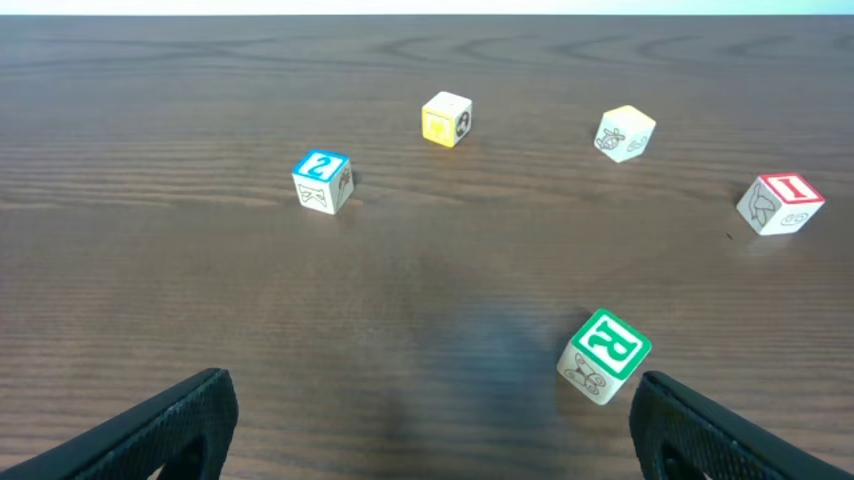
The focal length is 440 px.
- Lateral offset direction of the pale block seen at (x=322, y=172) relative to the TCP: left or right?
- left
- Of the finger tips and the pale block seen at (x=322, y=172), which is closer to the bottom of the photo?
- the finger tips
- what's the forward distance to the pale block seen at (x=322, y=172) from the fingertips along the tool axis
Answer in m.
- around 0.207 m
